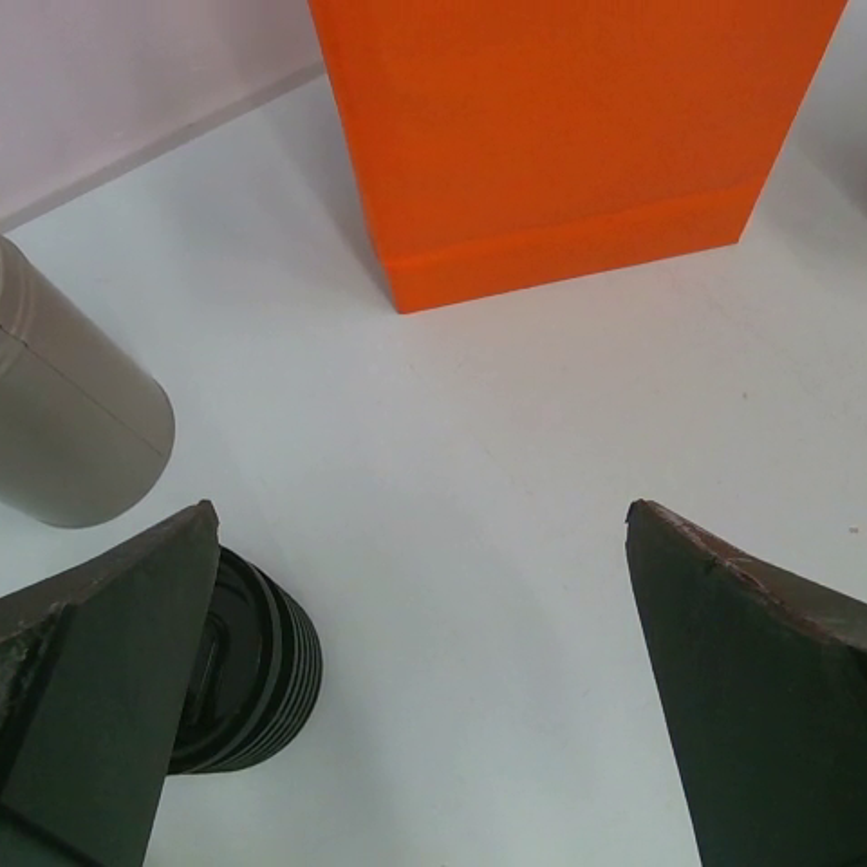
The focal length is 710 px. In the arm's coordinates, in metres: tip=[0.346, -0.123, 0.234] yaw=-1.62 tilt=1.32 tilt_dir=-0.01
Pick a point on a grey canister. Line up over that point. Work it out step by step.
Grey canister: pixel (42, 419)
Going straight down, the gripper lands at: (482, 660)
Error right in the image ≈ -0.186 m
Error up in the image ≈ 0.093 m
Image right, in the arm's axes = (cos(yaw), sin(yaw)) = (cos(-1.62), sin(-1.62)) = (-0.049, -0.999)
Image up, in the arm's axes = (-sin(yaw), cos(yaw)) = (0.999, -0.049)
Move = error right × image right + error up × image up = -0.186 × (-0.049, -0.999) + 0.093 × (0.999, -0.049) = (0.102, 0.181) m
New position = tip + move = (0.346, -0.123) + (0.102, 0.181) = (0.448, 0.058) m
Distance to move = √(0.102² + 0.181²) = 0.208 m
Already lined up (within 0.02 m)? 0.208 ≥ 0.02, so no
